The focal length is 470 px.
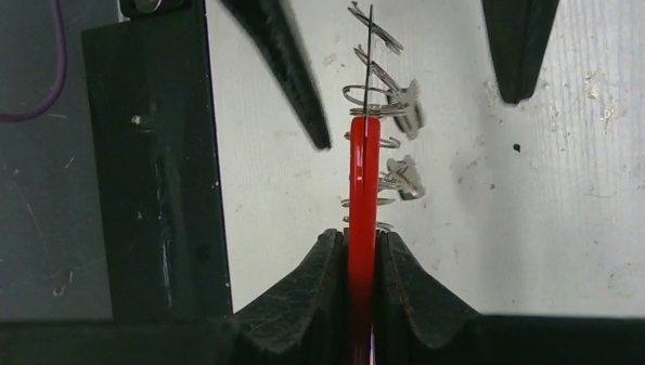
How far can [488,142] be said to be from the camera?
316mm

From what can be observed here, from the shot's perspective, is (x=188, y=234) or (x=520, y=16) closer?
(x=520, y=16)

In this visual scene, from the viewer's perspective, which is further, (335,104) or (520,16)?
(335,104)

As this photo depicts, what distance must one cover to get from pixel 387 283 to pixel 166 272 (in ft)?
1.237

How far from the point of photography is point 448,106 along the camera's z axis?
32.5 cm

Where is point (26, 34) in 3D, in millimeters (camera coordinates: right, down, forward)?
(-287, -145, 485)

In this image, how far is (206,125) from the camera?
409 millimetres

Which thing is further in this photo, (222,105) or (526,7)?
(222,105)

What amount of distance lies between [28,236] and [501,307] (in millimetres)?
464

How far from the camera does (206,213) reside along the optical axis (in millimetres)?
416

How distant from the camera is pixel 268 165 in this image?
1.273 ft

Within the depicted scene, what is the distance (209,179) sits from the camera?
1.351ft

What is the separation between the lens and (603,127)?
11.23 inches

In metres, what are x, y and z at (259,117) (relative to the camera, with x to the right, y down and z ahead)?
(-0.050, -0.053, 0.388)

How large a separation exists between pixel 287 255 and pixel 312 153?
86mm

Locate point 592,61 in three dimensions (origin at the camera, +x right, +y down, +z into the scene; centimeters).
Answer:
(17.3, -7.8, 28.5)

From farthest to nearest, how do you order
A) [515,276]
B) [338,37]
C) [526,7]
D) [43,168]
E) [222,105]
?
[43,168], [222,105], [338,37], [515,276], [526,7]

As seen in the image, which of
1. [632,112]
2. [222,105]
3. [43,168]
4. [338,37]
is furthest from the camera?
[43,168]

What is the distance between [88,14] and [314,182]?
27.0cm

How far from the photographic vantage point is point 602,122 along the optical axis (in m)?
0.285

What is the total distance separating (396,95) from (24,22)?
38.4 centimetres

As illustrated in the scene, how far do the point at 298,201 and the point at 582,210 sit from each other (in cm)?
20.8

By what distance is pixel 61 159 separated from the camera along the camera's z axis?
18.84 inches
